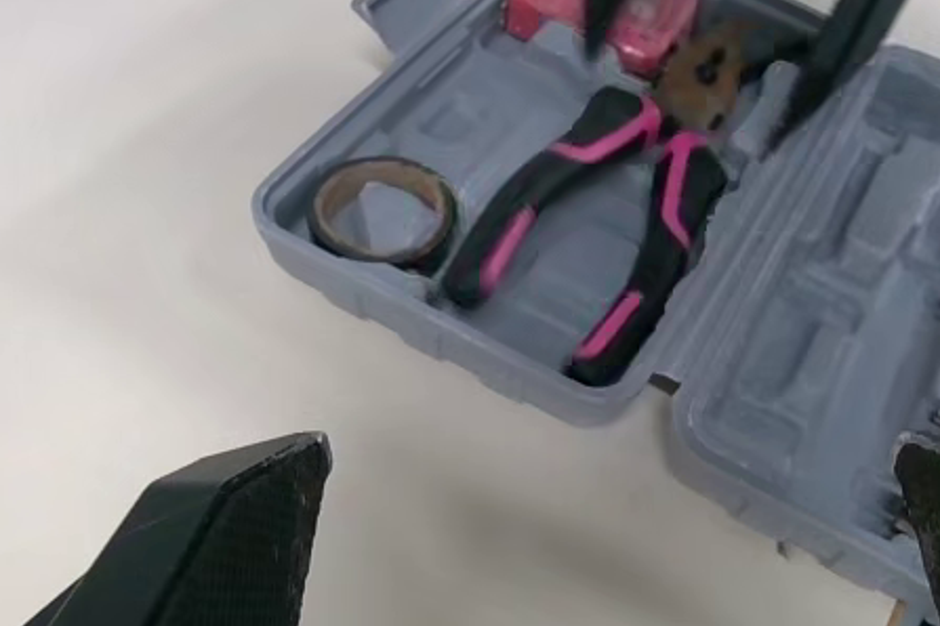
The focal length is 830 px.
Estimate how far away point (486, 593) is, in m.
0.192
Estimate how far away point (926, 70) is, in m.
0.294
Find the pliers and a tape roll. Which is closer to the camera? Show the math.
Pliers: at (690, 103), depth ≈ 27.6 cm
Tape roll: at (343, 179), depth ≈ 24.5 cm
Comparison: 24.5 < 27.6
Closer to the camera: tape roll
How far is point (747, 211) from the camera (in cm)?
24.7
